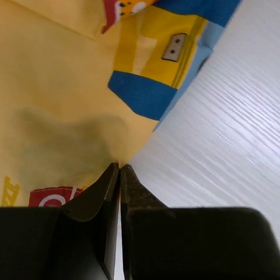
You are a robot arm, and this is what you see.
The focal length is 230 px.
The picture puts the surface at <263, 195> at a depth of 149 millimeters.
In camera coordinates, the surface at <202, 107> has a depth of 138 millimeters.
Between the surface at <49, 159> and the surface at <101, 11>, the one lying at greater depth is the surface at <49, 159>.
